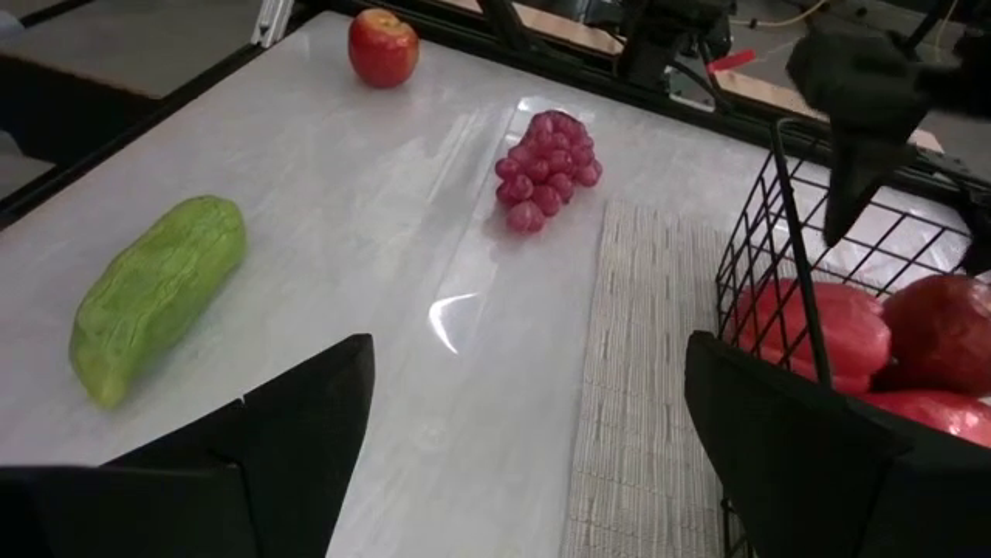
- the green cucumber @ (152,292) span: 11.5 centimetres
